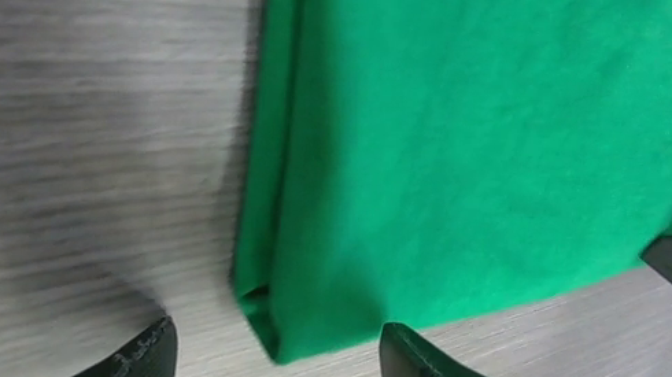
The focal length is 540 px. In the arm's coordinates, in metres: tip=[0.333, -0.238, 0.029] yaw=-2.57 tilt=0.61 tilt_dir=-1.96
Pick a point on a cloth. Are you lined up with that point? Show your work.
Cloth: pixel (494, 108)
Going straight down, the gripper lands at: (276, 323)
Error right in the picture ~ 0.070 m
Error up in the picture ~ 0.053 m
Picture right, in the arm's axes = (cos(yaw), sin(yaw)) = (cos(-2.57), sin(-2.57)) = (-0.841, -0.541)
Picture up, in the arm's axes = (-sin(yaw), cos(yaw)) = (0.541, -0.841)
Move = error right * picture right + error up * picture up = 0.070 * (-0.841, -0.541) + 0.053 * (0.541, -0.841) = (-0.030, -0.082) m
Target = tip + move = (0.333, -0.238) + (-0.030, -0.082) = (0.303, -0.320) m
Distance to move = sqrt((-0.030)**2 + (-0.082)**2) = 0.087 m
Lined up (within 0.02 m)? 0.087 >= 0.02, so no
